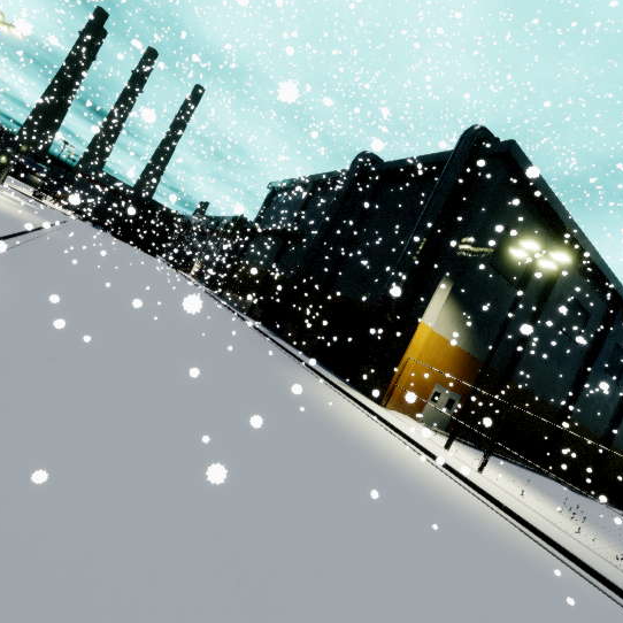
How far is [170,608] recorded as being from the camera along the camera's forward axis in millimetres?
2985

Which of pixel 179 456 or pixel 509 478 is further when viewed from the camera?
pixel 509 478

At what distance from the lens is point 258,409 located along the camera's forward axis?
9.19m

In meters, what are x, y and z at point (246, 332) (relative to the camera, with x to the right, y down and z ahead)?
(-4.31, 1.32, 24.01)

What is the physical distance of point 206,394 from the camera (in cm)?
830

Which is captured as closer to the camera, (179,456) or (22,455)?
(22,455)

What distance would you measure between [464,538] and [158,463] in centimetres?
665

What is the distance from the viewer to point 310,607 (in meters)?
3.81

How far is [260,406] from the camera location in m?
9.57

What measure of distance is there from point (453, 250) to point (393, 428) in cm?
1013

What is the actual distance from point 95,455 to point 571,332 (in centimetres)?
3373

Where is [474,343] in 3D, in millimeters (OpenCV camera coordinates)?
(9961, 1867, 23304)

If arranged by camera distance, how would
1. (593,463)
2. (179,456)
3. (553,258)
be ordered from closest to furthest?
(179,456)
(553,258)
(593,463)

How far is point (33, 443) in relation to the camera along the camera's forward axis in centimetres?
389

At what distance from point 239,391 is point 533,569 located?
7634mm

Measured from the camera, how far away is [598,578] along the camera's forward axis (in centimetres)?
974

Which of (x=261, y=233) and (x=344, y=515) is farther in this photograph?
(x=261, y=233)

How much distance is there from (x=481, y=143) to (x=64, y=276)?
22211mm

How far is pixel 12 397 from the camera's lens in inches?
176

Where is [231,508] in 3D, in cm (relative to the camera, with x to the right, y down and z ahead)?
(-101, 243, 466)

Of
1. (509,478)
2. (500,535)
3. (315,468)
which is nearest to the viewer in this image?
(315,468)

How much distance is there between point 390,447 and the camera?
12.7m

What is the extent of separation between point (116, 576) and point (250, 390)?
7.61 meters
